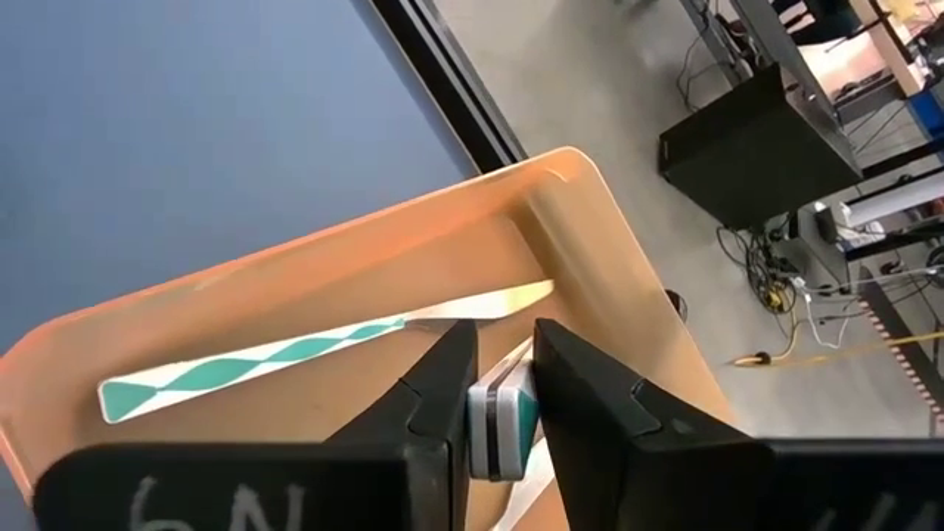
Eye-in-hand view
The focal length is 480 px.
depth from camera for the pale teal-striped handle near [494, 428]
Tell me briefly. Maybe 78mm.
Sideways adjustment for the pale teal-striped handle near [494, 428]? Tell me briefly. Estimate: 6mm to the left.
